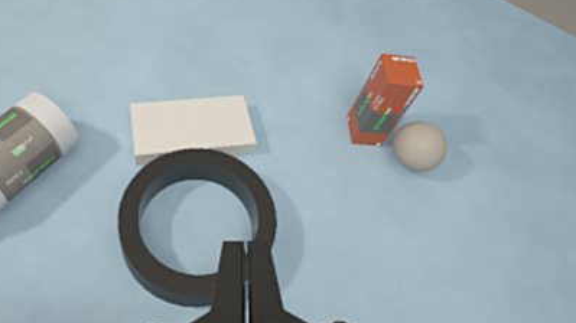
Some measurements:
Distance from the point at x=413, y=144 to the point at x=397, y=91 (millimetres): 48
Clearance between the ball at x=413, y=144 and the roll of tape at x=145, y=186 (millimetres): 111
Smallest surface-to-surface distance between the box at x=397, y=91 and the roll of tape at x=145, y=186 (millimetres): 94
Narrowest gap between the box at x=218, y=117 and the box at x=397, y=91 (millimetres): 82
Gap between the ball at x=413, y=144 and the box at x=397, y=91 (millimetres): 4
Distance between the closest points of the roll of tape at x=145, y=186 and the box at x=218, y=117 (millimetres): 4
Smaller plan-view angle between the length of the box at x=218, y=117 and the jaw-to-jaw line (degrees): 11
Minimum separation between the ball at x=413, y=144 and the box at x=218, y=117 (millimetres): 108
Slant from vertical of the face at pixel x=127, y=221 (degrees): 90
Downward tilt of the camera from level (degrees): 56
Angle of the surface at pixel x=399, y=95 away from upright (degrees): 0
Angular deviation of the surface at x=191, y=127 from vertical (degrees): 90
